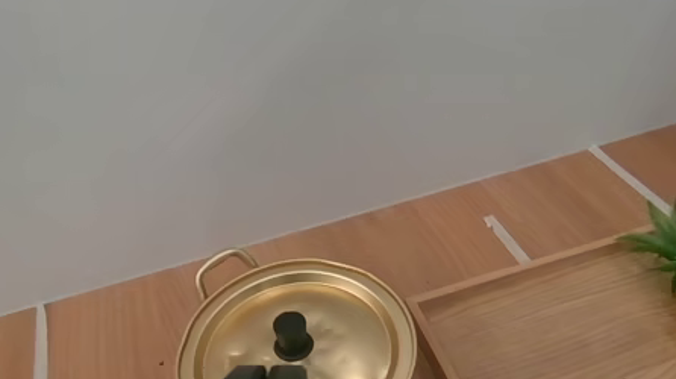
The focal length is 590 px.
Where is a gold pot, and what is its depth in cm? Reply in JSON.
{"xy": [323, 316], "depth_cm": 43.6}
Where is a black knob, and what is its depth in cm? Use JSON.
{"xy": [293, 346], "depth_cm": 40.1}
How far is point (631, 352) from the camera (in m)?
0.46
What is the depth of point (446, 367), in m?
0.45
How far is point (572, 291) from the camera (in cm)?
51.3
